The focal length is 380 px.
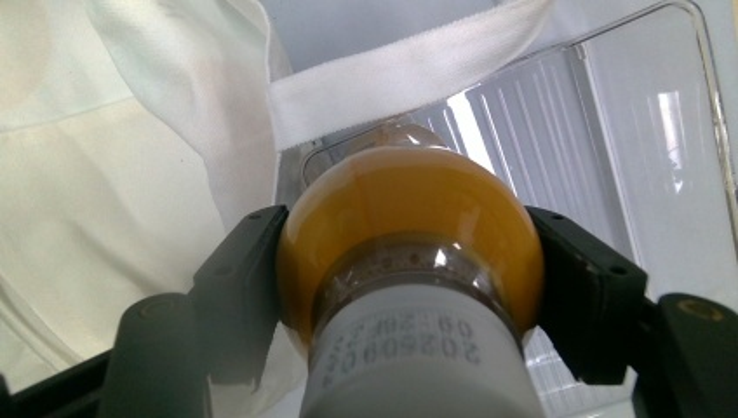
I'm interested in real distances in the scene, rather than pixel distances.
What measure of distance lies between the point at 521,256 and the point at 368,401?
0.046m

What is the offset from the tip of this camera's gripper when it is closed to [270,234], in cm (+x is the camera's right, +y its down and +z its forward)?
(-3.2, -0.1, -2.4)

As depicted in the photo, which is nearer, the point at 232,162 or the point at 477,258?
the point at 477,258

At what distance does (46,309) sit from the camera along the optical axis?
201mm

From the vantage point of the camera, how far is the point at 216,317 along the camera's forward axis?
0.224ft

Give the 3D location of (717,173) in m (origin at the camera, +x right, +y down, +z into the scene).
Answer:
(0.209, -0.021, 0.225)

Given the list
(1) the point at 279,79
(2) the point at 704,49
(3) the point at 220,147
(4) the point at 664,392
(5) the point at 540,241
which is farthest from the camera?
(2) the point at 704,49

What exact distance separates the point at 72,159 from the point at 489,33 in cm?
24.8

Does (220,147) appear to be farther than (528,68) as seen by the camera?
No

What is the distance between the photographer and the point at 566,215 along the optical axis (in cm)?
23.3

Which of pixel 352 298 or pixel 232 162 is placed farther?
pixel 232 162

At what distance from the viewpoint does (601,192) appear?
22.9cm

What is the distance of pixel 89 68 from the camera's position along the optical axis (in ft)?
0.721

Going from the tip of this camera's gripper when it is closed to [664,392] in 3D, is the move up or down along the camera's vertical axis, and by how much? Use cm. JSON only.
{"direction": "down", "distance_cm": 2.4}

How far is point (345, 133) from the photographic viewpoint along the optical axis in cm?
14.0

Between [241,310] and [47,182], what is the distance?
237mm

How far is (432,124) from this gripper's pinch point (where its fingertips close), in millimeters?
124

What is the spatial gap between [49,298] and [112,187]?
0.235 feet

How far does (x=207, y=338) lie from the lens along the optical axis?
6.8cm

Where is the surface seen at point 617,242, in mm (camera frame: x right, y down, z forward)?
(157, 22, 237)

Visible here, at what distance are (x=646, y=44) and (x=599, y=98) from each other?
3.6 centimetres

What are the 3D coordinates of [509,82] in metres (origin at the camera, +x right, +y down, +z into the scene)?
(0.079, -0.071, 0.213)

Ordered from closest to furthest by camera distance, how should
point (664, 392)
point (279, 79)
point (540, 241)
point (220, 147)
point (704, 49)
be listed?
1. point (664, 392)
2. point (540, 241)
3. point (279, 79)
4. point (220, 147)
5. point (704, 49)

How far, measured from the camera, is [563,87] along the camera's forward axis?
0.213m

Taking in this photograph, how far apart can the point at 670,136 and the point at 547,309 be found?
20.1 centimetres

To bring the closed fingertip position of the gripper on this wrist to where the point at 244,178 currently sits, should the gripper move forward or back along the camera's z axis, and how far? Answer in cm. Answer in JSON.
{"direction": "forward", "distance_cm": 5.0}

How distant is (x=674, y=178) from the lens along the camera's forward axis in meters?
0.226
